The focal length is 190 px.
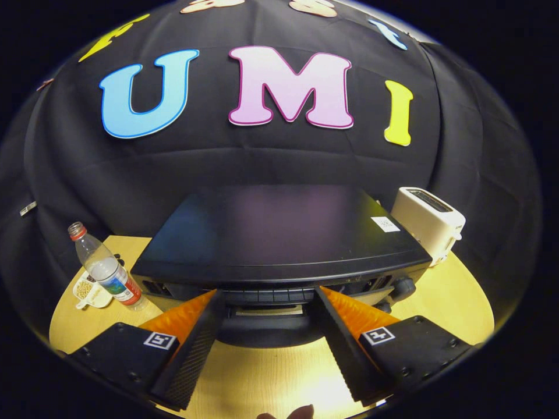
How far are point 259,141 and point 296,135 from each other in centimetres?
10.5

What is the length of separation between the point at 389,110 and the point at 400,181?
321 millimetres

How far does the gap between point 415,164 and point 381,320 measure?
779 millimetres

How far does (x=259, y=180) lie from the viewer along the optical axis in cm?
54.3

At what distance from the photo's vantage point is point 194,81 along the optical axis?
342 millimetres

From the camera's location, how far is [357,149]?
54.0cm

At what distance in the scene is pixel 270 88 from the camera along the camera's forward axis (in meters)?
0.399

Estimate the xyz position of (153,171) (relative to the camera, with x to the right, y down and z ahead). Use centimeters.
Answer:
(-37.0, -13.3, 45.3)

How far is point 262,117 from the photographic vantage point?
443 millimetres

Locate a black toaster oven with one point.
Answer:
(280, 232)

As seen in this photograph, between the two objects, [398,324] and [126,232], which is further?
[126,232]

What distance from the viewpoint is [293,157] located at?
1.709 ft

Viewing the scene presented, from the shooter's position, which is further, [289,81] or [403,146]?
[403,146]

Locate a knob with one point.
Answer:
(403, 286)

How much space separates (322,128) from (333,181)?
0.647 feet

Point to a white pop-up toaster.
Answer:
[430, 222]

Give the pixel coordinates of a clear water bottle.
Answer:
[104, 268]

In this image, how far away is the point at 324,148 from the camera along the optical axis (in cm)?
52.1

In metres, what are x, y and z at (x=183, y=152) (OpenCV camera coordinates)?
(-0.264, -0.183, 0.448)

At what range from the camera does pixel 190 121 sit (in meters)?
0.406
